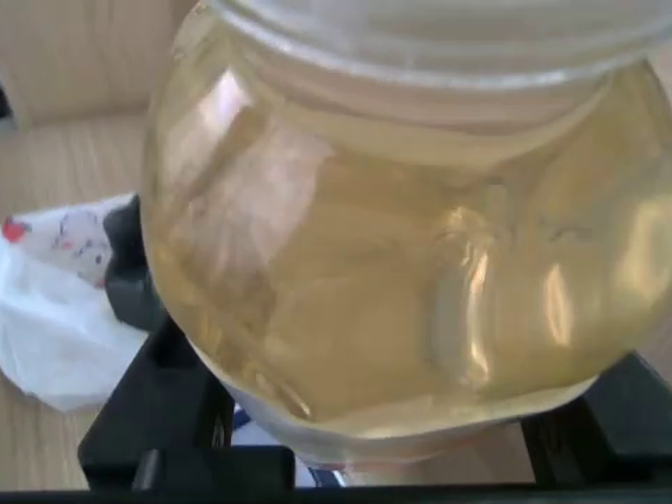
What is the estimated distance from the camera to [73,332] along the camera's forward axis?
1.011 feet

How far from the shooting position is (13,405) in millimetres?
345

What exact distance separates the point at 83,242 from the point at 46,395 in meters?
0.144

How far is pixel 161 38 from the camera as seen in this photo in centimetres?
66.6

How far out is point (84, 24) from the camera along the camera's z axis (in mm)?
618

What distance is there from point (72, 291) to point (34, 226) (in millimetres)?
64

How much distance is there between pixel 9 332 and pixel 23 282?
41 millimetres

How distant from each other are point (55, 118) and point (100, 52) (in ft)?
0.408

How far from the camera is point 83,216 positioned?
40.0 centimetres

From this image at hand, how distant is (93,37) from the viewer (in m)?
0.631

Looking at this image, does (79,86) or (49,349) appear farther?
(79,86)

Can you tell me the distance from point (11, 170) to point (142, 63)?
24.6 centimetres

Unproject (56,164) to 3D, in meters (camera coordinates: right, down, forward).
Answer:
(-0.367, -0.116, 0.583)

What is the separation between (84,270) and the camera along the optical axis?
426mm

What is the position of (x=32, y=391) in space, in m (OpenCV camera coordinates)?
(-0.223, 0.103, 0.326)

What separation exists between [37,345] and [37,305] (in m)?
0.031

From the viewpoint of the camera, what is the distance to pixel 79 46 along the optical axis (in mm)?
633

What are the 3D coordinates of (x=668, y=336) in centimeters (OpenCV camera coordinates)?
(24.9, 6.4, 34.7)

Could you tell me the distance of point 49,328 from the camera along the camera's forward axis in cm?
30.5
